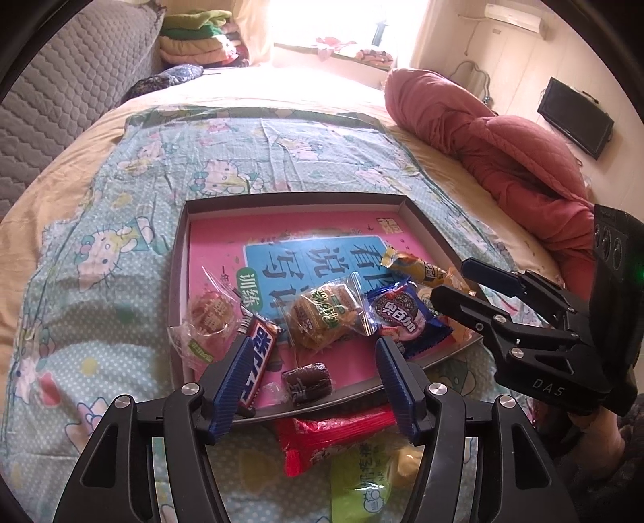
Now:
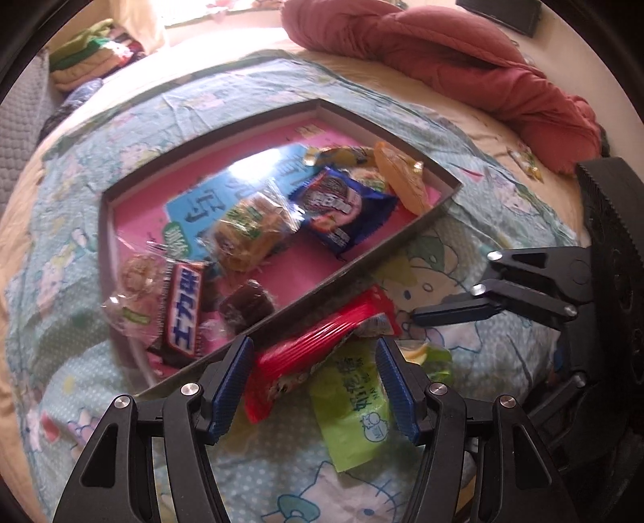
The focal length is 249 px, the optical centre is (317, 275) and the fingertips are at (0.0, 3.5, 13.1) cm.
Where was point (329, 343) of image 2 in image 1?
[370, 431]
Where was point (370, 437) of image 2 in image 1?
[367, 508]
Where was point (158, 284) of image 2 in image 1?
[232, 332]
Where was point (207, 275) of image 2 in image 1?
[276, 339]
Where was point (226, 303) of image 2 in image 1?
[295, 376]
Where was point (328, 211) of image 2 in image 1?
[396, 324]
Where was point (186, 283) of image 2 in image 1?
[259, 342]
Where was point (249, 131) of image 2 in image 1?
[337, 205]
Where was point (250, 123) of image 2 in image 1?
[341, 199]
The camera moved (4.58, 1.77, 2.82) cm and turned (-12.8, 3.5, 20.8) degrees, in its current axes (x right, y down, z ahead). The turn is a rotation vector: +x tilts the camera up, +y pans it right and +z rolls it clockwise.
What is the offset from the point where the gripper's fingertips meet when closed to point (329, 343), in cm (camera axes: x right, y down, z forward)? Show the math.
Same point in image 1: (370, 431)
Lens distortion: too large to triangulate
Depth by eye ≈ 12.5 cm
Right of the camera = (x - centre x) * depth / focal length = (329 - 317) * 12.5 / 249 = 0.6 cm
Down from the camera = (y - centre y) * depth / focal length = (343 - 275) * 12.5 / 249 = 3.4 cm
From the fingertips = (right, down, depth) - fingertips = (0.6, 3.4, 12.5) - (0.0, 3.5, 13.1) = (0.6, -0.1, -0.6) cm
Between the fingers? yes
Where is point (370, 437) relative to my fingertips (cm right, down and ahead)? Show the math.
Same point in image 1: (367, 508)
Lens distortion: too large to triangulate
Depth by eye ≈ 11.7 cm
Right of the camera ≈ 3.0 cm
Down from the camera ≈ 9.2 cm
From the fingertips = (right, down, depth) - fingertips = (3.0, 9.2, 11.7) - (0.0, 3.5, 13.1) = (3.0, 5.7, -1.4) cm
Between the fingers? no
